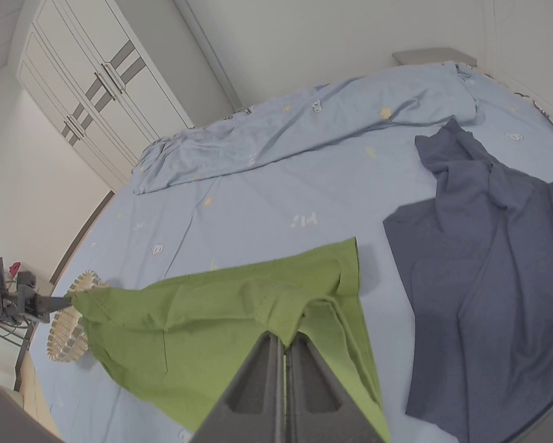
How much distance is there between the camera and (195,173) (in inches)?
27.82

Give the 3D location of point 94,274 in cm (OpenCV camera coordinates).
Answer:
(-49.4, 14.1, 44.2)

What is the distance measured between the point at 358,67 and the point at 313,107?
38.03 inches

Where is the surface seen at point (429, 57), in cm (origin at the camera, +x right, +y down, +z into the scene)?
(78.2, -84.6, 74.1)

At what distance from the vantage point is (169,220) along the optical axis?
59.3 centimetres

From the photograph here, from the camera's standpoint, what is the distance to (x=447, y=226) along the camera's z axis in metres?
0.250

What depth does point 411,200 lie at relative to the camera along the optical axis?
0.317 metres

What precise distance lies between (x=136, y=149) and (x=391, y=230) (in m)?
1.823

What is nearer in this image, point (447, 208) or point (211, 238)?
point (447, 208)

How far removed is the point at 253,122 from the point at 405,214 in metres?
0.583

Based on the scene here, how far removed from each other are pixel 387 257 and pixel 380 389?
0.176 metres

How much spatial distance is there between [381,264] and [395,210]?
0.345ft

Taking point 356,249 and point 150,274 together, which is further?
point 150,274

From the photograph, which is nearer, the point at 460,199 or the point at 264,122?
the point at 460,199

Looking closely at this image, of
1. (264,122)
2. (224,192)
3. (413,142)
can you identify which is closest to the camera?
(413,142)

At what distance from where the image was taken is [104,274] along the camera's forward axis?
56.3 centimetres

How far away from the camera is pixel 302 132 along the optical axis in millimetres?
536

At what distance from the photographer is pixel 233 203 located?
50.9 centimetres

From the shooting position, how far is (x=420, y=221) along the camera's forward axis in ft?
0.919

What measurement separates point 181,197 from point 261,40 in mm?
1218

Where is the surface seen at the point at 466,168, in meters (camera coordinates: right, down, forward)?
(0.318, -0.091, 0.266)

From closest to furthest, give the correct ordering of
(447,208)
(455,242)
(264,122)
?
(455,242) → (447,208) → (264,122)

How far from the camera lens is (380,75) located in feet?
1.774
